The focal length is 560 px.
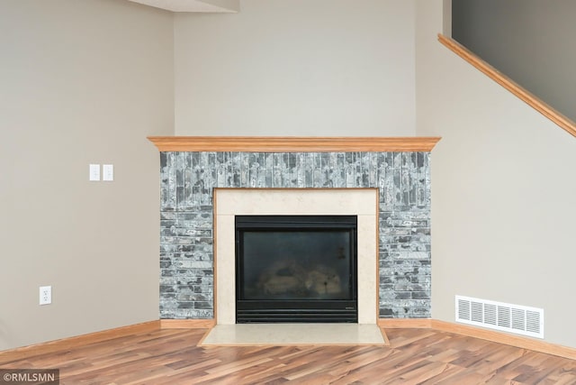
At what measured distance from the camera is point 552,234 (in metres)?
3.45

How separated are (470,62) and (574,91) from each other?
3.59 feet

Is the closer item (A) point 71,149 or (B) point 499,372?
(B) point 499,372

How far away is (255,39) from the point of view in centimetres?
429

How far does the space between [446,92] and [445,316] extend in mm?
1631

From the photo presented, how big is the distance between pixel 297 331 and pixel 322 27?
2288 millimetres

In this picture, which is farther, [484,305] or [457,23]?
[457,23]

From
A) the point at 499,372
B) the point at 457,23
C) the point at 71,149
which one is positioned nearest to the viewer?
the point at 499,372

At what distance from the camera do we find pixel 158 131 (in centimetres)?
422

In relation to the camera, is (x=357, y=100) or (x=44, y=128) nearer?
(x=44, y=128)

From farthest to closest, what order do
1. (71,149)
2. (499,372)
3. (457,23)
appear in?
(457,23)
(71,149)
(499,372)

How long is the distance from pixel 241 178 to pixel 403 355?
1707 mm

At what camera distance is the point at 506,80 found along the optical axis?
3.65 m

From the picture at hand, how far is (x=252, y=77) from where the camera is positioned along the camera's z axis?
14.1 ft

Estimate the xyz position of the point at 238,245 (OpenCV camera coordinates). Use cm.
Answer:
(-38, 41, 429)

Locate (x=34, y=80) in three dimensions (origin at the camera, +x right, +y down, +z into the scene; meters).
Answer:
(-1.61, -0.71, 3.53)

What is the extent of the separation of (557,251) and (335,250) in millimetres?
1578

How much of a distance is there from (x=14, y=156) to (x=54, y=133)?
292mm

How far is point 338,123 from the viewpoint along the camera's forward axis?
4.29 meters

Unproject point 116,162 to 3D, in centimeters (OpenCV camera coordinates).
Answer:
(-122, -21, 396)

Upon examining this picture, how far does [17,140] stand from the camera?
11.4ft

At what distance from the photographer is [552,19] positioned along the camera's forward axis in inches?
177

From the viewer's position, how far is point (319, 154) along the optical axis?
13.7ft
